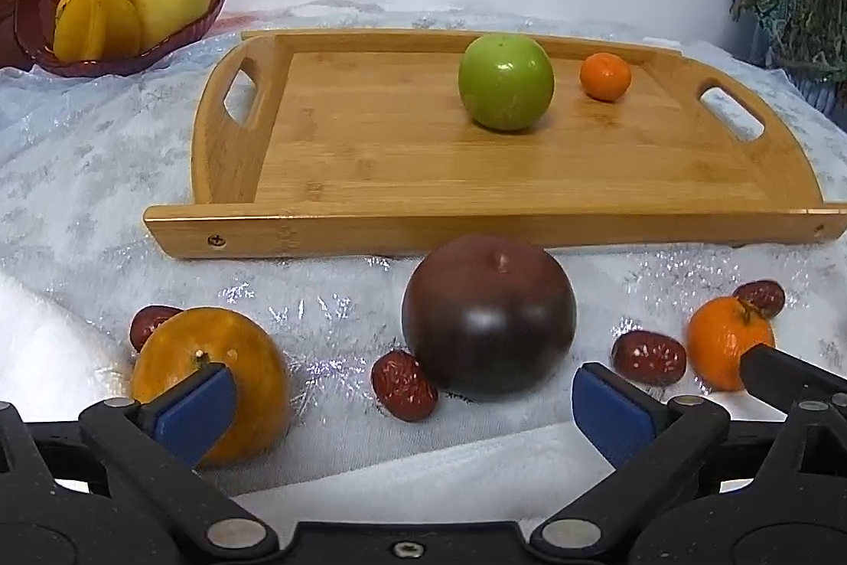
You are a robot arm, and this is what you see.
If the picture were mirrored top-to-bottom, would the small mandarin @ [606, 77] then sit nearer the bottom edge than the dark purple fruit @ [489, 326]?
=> Yes.
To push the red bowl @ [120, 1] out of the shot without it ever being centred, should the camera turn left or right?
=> Right.
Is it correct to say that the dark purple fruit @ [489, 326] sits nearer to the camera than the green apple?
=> Yes.
